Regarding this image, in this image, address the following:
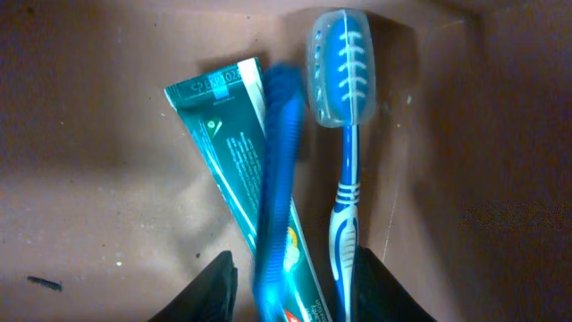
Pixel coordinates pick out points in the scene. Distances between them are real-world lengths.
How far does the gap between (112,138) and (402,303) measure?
117 millimetres

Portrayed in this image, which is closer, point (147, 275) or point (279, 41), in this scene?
point (279, 41)

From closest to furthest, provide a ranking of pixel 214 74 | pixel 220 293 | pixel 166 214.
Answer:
pixel 220 293, pixel 214 74, pixel 166 214

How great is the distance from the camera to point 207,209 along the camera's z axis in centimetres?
12.9

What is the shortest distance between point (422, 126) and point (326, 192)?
4.9 centimetres

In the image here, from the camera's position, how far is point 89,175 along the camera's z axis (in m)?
0.121

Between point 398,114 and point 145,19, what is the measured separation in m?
0.105

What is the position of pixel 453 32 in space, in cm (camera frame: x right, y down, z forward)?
(6.3, -4.7, 10.6)

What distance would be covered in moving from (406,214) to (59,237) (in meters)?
0.158

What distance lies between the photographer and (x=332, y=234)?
0.388ft

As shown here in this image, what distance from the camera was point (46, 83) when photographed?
0.361 feet

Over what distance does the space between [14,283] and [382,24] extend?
0.650ft

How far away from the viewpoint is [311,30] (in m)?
0.101

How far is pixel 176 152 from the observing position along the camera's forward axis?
0.120 m

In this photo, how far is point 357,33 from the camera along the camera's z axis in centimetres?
9.2

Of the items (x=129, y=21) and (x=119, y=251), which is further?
(x=119, y=251)

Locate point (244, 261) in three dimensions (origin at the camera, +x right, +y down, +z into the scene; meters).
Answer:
(-0.019, 0.048, 0.138)

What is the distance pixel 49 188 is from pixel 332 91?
0.124 meters

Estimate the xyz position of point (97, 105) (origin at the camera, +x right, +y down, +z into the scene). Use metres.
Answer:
(-0.073, -0.021, 0.113)

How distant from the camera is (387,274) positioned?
0.073 m

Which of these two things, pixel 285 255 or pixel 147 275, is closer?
pixel 285 255

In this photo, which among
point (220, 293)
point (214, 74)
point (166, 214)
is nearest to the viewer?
point (220, 293)

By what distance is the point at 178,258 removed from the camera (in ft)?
0.443
